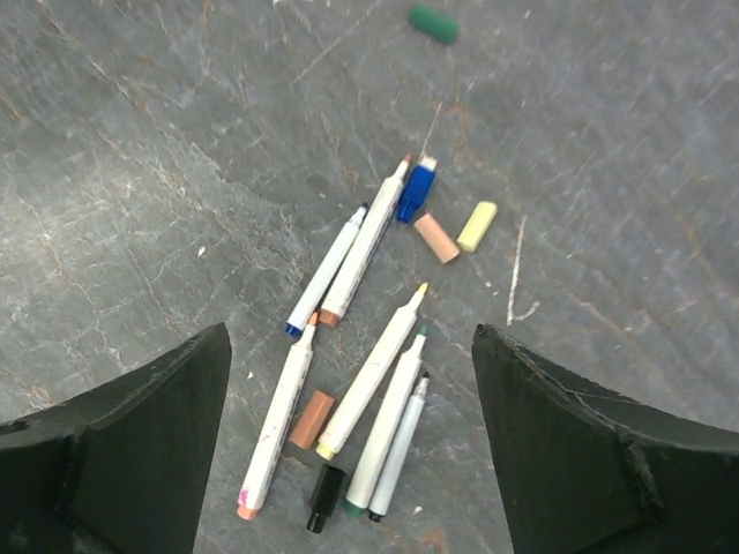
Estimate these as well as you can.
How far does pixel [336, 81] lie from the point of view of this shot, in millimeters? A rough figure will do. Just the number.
297
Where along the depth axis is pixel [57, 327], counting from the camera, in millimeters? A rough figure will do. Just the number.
249
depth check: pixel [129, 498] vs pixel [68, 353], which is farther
pixel [68, 353]
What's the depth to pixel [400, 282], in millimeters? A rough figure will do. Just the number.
295
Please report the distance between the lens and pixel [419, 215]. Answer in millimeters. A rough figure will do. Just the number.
302
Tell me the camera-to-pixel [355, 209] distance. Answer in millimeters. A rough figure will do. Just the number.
293
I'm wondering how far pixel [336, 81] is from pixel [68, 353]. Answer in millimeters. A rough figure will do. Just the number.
211
